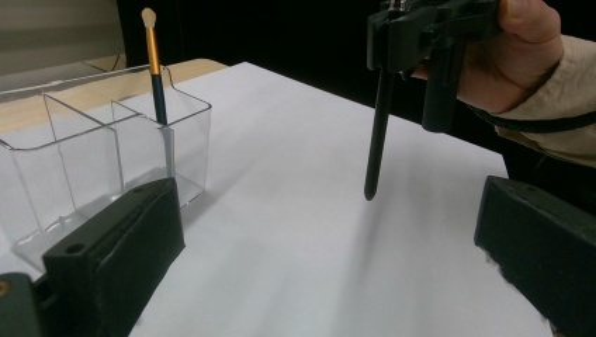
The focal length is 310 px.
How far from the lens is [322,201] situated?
0.30 meters

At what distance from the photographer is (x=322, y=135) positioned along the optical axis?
423 mm

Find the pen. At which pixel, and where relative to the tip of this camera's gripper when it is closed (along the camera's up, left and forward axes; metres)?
[377,132], offset (0.026, -0.033, 0.055)

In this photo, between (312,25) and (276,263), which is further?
(312,25)

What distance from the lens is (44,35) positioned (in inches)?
50.03

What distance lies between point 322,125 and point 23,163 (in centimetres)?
36.0

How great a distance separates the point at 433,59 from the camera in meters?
0.23

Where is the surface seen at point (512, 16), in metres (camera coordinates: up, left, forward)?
(0.086, -0.121, 0.170)

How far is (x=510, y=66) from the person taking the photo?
0.759 ft

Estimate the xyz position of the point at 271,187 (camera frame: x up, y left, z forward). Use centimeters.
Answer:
(-2.0, 2.5, 30.5)

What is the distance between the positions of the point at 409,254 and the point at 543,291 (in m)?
0.22

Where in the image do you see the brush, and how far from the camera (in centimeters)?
(153,63), 23.1 centimeters

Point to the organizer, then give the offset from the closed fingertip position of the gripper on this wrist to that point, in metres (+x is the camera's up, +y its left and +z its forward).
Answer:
[85, 150], offset (0.015, 0.117, 0.039)

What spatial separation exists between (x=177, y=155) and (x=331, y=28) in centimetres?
97.5

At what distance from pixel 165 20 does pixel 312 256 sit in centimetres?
129.5

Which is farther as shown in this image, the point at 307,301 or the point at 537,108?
the point at 537,108

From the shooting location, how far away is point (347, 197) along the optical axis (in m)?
0.32

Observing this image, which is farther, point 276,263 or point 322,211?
point 322,211

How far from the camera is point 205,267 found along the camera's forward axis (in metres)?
0.21

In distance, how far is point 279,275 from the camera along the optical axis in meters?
0.22
